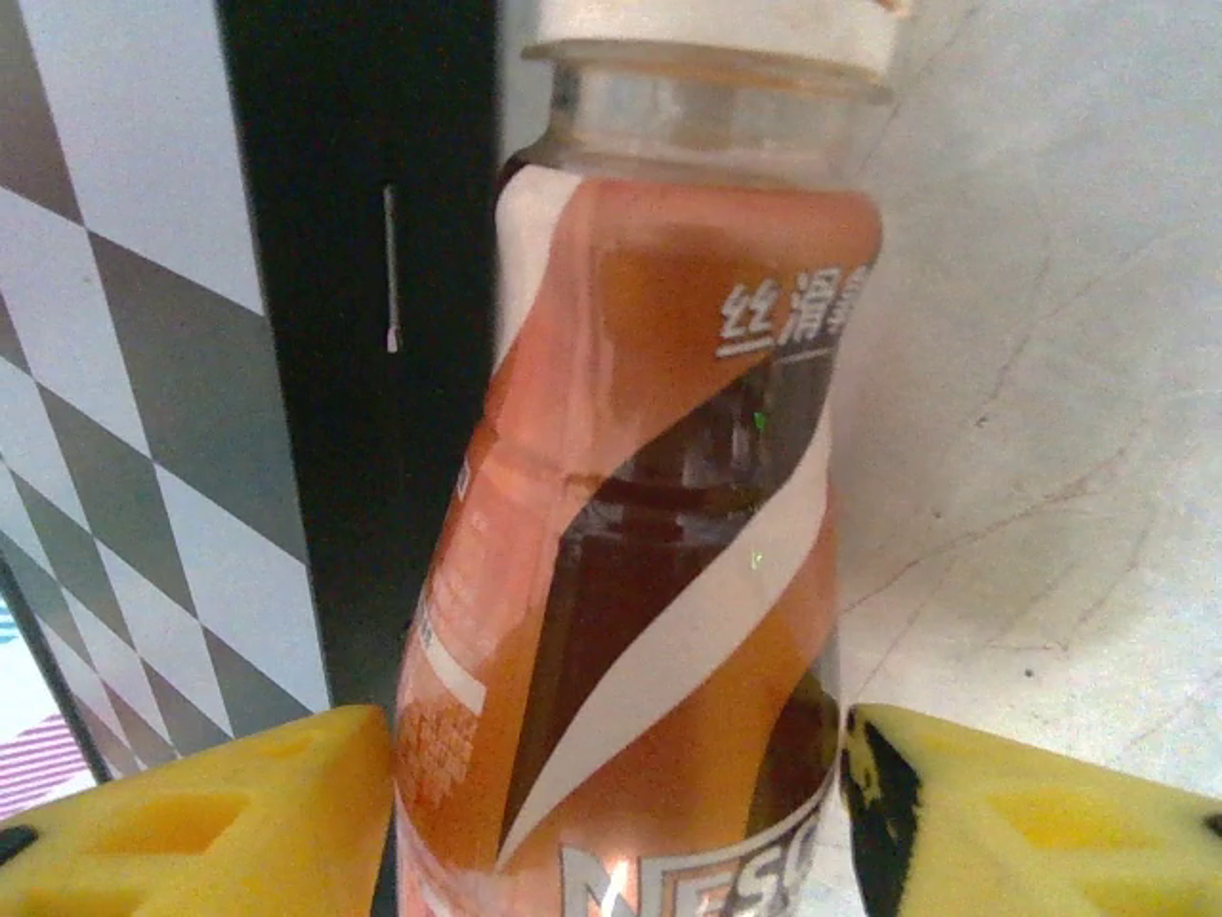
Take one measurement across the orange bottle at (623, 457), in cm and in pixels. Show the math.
True size: about 3.5 cm
Edge pixels: (470, 444), (825, 474)
Size in the image = sqrt((825 - 470)^2 + (474 - 444)^2) = 356 px
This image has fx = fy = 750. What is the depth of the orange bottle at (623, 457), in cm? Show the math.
Depth = focal length * true size / size in the image = 750 * 3.5 / 356 = 7.4 cm
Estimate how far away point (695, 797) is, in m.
0.074
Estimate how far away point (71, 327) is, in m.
0.119
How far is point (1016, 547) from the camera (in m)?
0.089
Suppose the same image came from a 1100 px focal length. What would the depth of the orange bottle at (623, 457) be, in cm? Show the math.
Depth = focal length * true size / size in the image = 1100 * 3.5 / 356 = 10.8 cm
